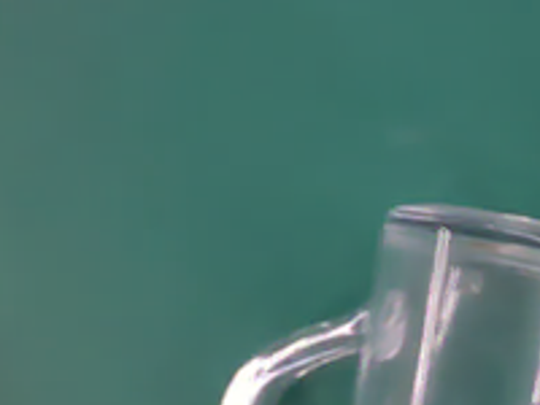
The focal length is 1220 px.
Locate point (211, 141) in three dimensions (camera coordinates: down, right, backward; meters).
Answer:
(-0.020, -0.018, -0.400)

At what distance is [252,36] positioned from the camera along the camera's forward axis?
0.40 metres

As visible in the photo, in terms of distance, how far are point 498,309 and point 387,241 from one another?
42 mm

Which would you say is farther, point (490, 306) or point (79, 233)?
point (79, 233)

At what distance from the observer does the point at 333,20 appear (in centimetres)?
39.4

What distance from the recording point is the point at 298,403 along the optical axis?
39.5 centimetres

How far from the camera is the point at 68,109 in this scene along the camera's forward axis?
0.41 metres

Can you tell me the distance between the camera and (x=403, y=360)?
362mm

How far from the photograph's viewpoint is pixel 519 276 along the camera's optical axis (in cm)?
33.9

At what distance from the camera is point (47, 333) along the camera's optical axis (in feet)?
1.34

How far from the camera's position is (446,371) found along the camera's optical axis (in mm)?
357

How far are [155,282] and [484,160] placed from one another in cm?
11.2

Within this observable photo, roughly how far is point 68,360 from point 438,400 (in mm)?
123

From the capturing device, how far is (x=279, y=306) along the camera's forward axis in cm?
39.6

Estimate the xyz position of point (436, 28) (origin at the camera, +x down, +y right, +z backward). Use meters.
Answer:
(-0.056, 0.053, -0.387)

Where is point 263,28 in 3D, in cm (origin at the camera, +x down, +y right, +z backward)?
(-5.6, -0.2, -39.8)

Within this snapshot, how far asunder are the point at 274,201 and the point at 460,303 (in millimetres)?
76

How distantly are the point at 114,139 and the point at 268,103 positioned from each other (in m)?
0.05
